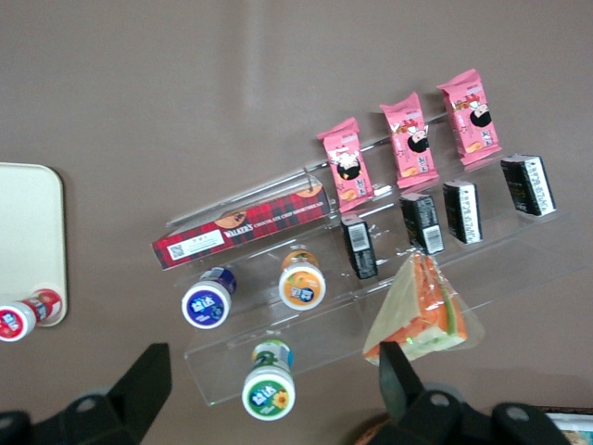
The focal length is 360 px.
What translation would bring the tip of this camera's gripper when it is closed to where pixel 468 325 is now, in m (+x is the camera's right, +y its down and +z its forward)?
(0.171, 0.046, 0.186)

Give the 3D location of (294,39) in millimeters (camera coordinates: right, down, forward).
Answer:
(-10, -278, 537)

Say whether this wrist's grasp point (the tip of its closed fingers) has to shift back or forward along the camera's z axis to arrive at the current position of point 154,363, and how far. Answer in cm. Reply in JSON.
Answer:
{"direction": "back", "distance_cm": 2.8}

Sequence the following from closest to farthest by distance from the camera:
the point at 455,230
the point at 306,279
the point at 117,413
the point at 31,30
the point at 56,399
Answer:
the point at 117,413 → the point at 306,279 → the point at 455,230 → the point at 31,30 → the point at 56,399

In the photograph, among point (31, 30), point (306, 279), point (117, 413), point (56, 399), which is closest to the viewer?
point (117, 413)

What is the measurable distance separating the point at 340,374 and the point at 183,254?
1.156 feet

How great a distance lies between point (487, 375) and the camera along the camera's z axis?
631mm

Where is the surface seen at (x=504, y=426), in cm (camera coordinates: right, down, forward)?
(4.9, 4.9, 8.5)

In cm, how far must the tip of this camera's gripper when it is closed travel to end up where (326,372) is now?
51.7

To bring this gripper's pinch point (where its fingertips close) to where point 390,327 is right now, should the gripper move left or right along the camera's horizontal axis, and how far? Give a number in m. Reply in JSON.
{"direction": "right", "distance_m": 0.110}

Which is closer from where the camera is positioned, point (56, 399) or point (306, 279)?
point (306, 279)

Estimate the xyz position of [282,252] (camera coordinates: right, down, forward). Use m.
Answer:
(-0.029, 0.047, 0.565)

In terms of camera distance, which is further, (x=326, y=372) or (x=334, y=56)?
(x=326, y=372)

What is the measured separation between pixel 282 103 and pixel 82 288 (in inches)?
17.63

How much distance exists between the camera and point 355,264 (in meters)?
0.448

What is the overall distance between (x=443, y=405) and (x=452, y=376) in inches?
24.76

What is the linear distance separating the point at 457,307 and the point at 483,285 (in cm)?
28.6

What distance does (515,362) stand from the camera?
62.7 cm

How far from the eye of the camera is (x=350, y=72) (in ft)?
1.792

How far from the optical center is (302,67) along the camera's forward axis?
0.544m

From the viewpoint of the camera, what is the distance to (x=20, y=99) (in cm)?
54.3

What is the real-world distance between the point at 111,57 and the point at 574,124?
72.9cm

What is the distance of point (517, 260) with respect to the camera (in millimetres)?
594

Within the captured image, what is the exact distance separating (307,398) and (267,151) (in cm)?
43.4

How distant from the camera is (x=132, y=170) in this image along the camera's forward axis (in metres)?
0.563

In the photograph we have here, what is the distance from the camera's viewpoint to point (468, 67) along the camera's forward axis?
0.547 metres

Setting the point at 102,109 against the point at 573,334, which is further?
the point at 573,334
